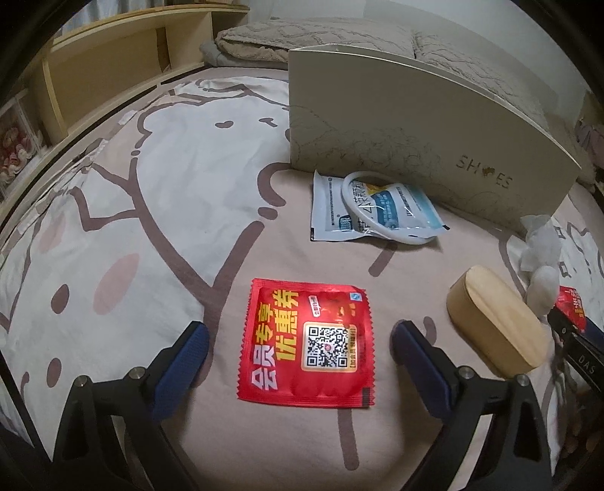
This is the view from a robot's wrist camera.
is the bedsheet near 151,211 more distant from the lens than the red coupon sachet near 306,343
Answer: yes
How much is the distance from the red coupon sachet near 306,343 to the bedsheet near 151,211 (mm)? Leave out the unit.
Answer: 157
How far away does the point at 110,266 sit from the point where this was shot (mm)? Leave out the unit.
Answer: 124
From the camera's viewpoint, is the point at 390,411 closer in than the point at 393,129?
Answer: yes
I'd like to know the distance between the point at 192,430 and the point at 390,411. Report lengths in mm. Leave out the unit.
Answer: 92
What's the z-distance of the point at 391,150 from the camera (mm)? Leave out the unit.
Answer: 166
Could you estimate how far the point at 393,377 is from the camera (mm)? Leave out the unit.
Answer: 97
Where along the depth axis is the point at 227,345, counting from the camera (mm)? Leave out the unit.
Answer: 104
